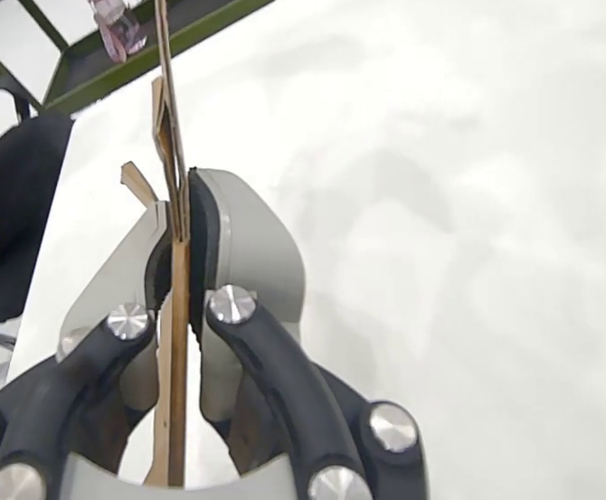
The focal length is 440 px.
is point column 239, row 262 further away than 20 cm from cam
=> No
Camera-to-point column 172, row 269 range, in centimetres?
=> 10.9 cm
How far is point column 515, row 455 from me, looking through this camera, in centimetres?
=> 23.1 cm
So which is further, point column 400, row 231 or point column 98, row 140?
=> Point column 98, row 140
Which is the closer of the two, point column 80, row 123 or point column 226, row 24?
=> Point column 80, row 123
